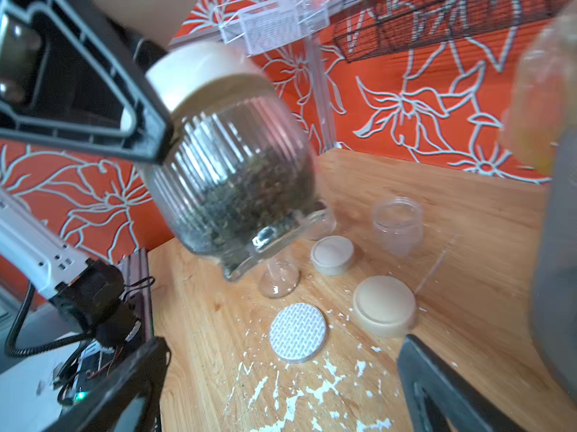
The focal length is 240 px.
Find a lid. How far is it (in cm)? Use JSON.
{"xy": [299, 326], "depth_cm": 35.6}
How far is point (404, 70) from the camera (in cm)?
60.2
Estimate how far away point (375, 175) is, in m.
0.666
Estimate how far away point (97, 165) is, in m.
0.623
